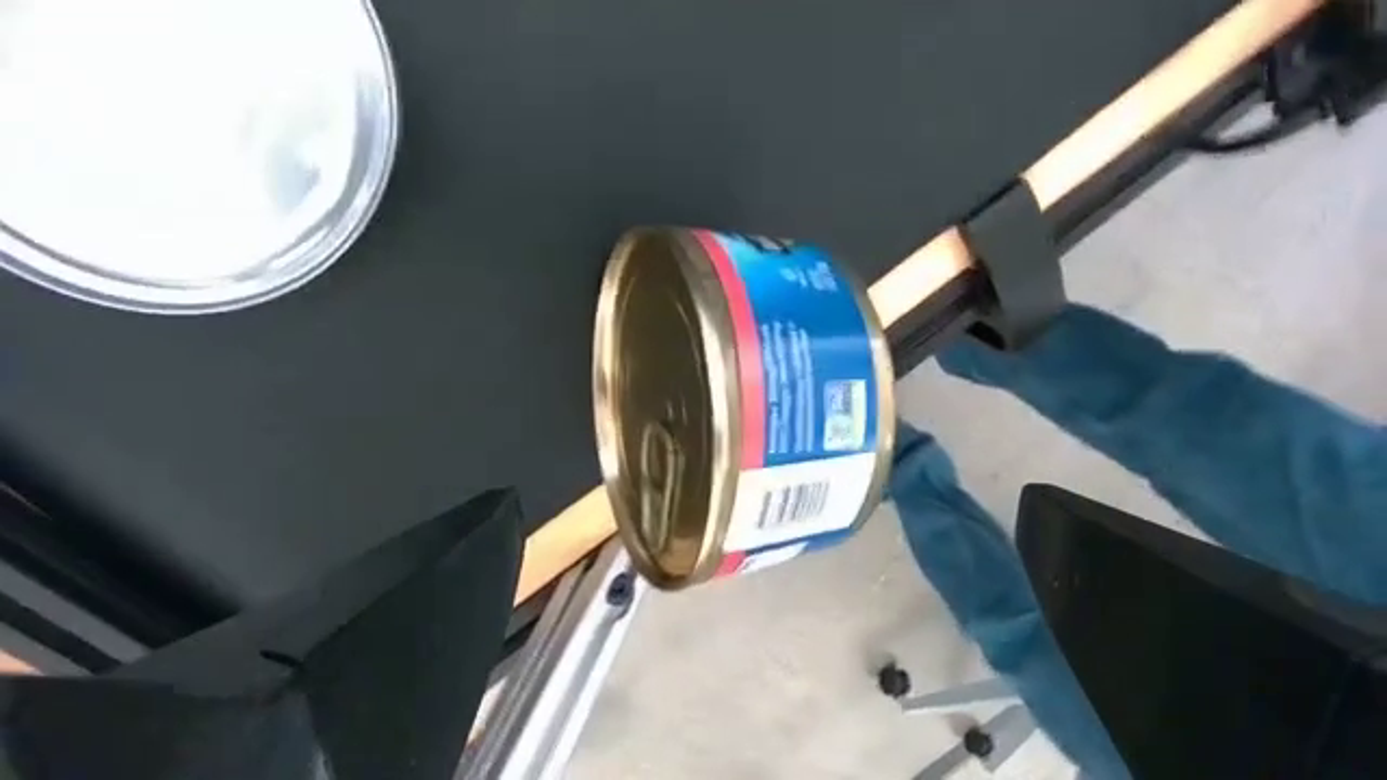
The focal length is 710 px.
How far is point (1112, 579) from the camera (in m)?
0.084
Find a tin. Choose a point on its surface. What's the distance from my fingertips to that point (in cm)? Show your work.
Where the fingertips would meet: pixel (764, 519), depth ~ 11.0 cm
Tin: pixel (744, 401), depth ~ 13.0 cm
Ahead = object depth - fingertip depth = 13.0 - 11.0 = 2.0 cm
Right of the fingertips ~ -0.2 cm
Down from the fingertips ~ -1.8 cm
Distance = sqrt(ahead**2 + right**2 + down**2) = sqrt(2.0**2 + (-0.2)**2 + (-1.8)**2) = 2.7 cm
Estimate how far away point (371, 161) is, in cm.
14.5
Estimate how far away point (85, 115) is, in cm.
12.6
